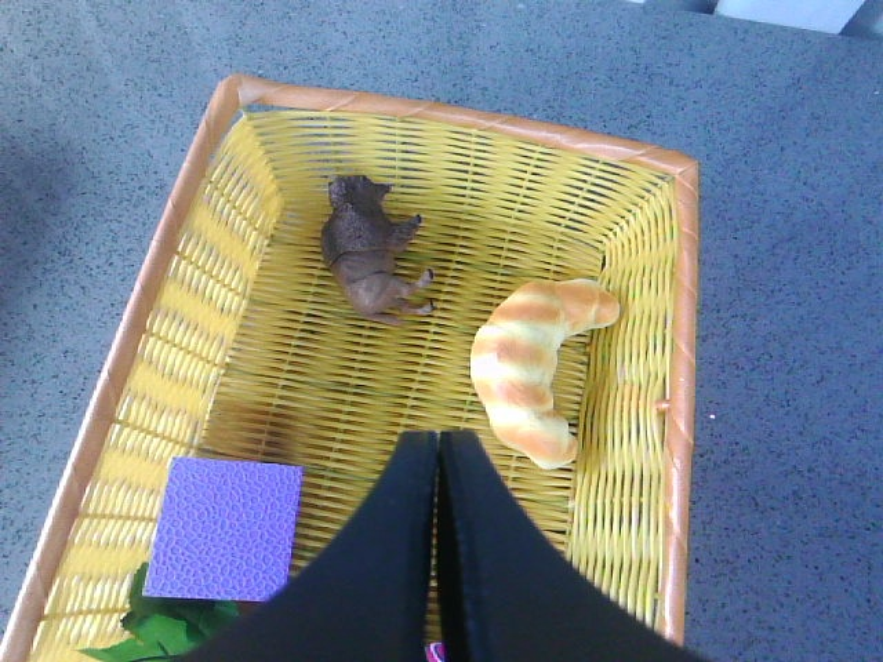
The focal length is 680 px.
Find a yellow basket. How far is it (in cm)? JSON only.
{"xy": [243, 357], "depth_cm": 40.0}
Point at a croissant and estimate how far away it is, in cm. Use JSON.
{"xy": [513, 362], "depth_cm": 36.9}
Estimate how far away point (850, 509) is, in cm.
40.1
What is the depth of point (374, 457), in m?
0.387
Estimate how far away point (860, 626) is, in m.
0.380
